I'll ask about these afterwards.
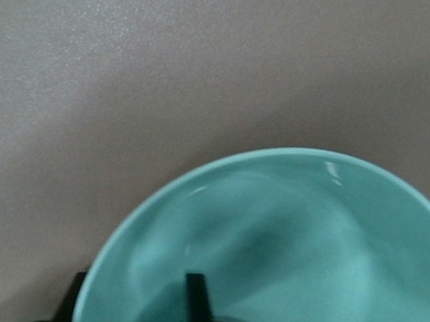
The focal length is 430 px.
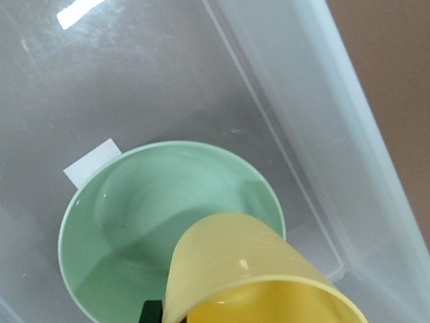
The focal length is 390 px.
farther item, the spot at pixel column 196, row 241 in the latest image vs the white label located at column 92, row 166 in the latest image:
the white label located at column 92, row 166 in the latest image
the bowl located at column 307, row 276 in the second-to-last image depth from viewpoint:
17 centimetres
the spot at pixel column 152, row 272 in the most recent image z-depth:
25 centimetres
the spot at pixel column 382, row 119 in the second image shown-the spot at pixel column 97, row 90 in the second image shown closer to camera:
the spot at pixel column 97, row 90 in the second image shown
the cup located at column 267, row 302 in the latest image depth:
22 centimetres
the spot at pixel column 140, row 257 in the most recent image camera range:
25 centimetres
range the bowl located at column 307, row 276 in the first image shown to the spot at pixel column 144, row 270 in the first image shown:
6 centimetres
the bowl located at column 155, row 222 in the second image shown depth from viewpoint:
24 centimetres
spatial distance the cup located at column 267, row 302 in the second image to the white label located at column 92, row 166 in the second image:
13 centimetres
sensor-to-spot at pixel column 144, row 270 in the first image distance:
16 centimetres
